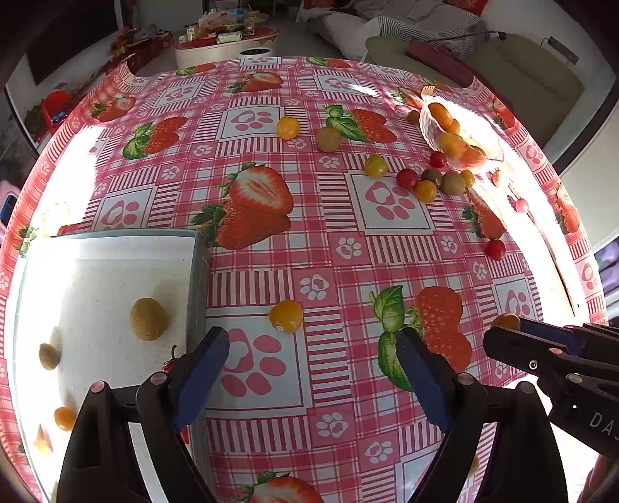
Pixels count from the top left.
Which is nearest the camera out of the desk at [310, 240] and pixel [173, 143]?
A) the desk at [310, 240]
B) pixel [173, 143]
Answer: A
Estimate depth: the brownish round fruit at [148, 318].
A) 208 millimetres
B) 115 millimetres
C) 376 millimetres
Answer: B
Which one's further back, the yellow cherry tomato at [286, 315] or pixel [121, 171]?
A) pixel [121, 171]
B) the yellow cherry tomato at [286, 315]
Answer: A
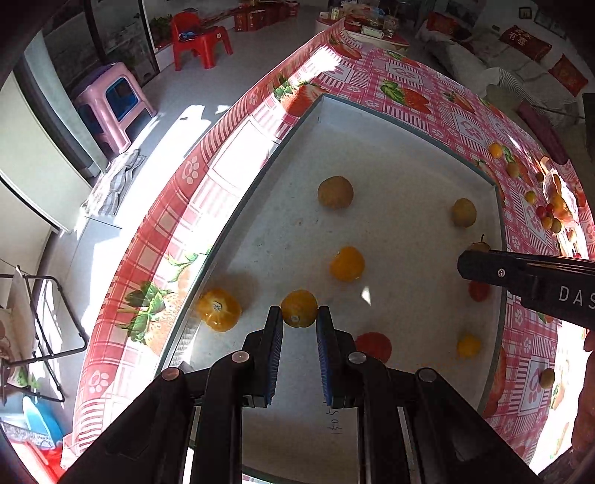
Which is nearest the camera out of the small orange fruit at [298, 308] and pixel [257, 239]?
A) the small orange fruit at [298, 308]
B) pixel [257, 239]
Answer: A
Estimate depth: pixel [496, 221].
A) 159 millimetres
B) 81 millimetres
Answer: A
Which one's further back, pixel [277, 322] or the white tray at [417, 156]?
A) the white tray at [417, 156]
B) pixel [277, 322]
Answer: A
